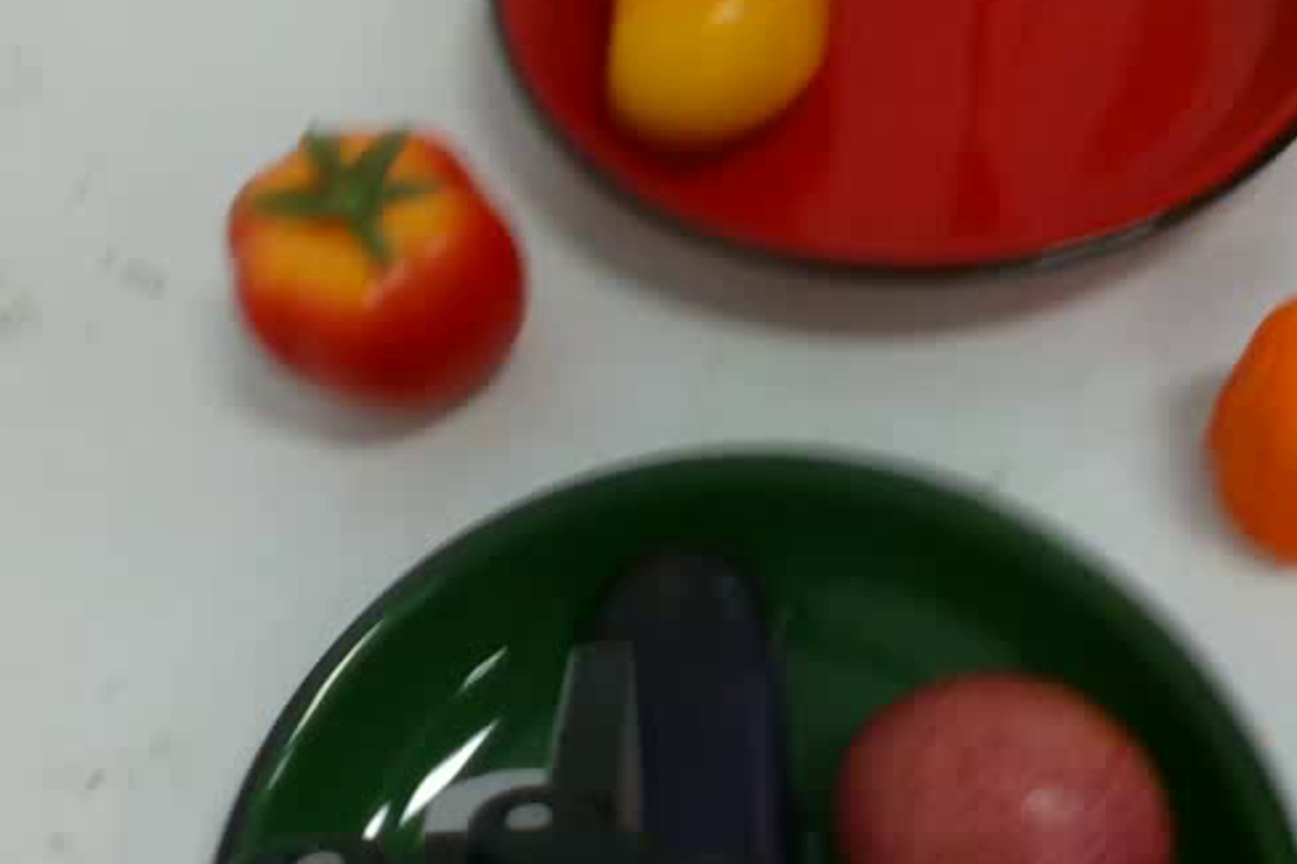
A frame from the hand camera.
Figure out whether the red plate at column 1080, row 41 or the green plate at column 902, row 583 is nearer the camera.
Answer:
The green plate, it seems.
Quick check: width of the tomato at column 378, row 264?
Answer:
Best guess: 2.5 in.
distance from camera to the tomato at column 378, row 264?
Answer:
Looks like 14.1 in.
